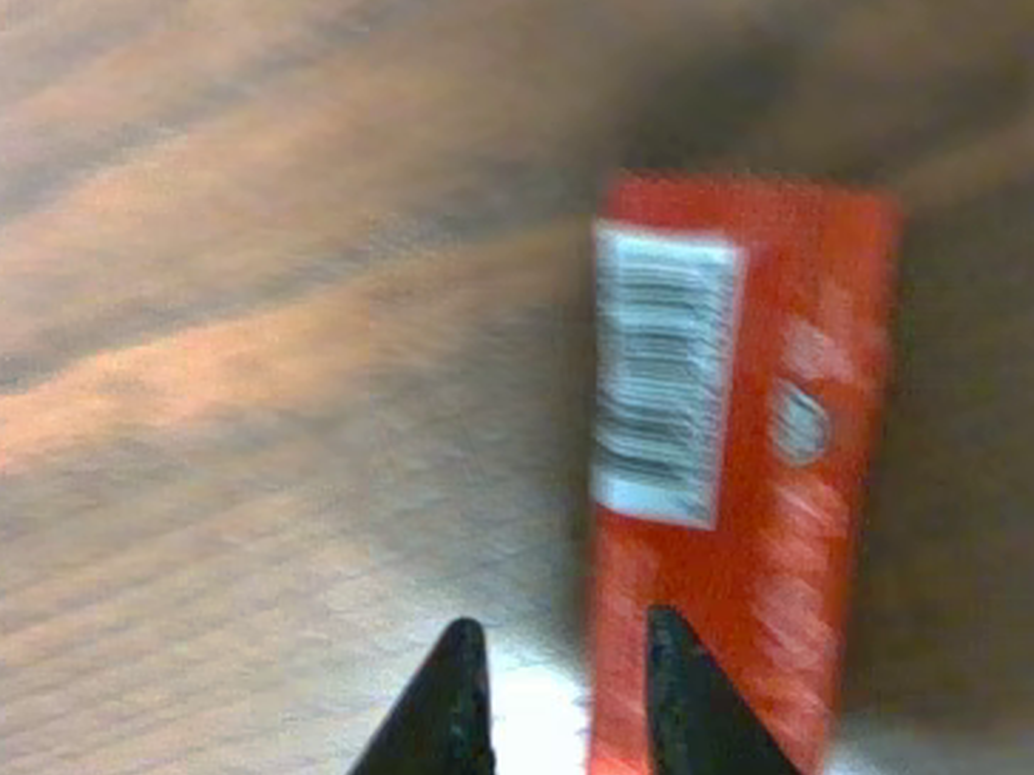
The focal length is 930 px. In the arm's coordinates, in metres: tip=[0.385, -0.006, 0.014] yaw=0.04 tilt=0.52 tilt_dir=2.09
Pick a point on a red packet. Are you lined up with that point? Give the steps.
Red packet: pixel (742, 262)
Where the gripper would land: (592, 631)
Error right in the picture: about 0.021 m
Error up in the picture: about 0.045 m
Picture right, in the arm's axes = (cos(yaw), sin(yaw)) = (cos(0.04), sin(0.04)) = (0.999, 0.040)
Picture up, in the arm's axes = (-sin(yaw), cos(yaw)) = (-0.040, 0.999)
Move = error right * picture right + error up * picture up = 0.021 * (0.999, 0.040) + 0.045 * (-0.040, 0.999) = (0.019, 0.046) m
Goal = tip + move = (0.385, -0.006) + (0.019, 0.046) = (0.404, 0.040) m
Length of the move = sqrt(0.019^2 + 0.046^2) = 0.050 m
Lined up (within 0.02 m)? 0.050 >= 0.02, so no
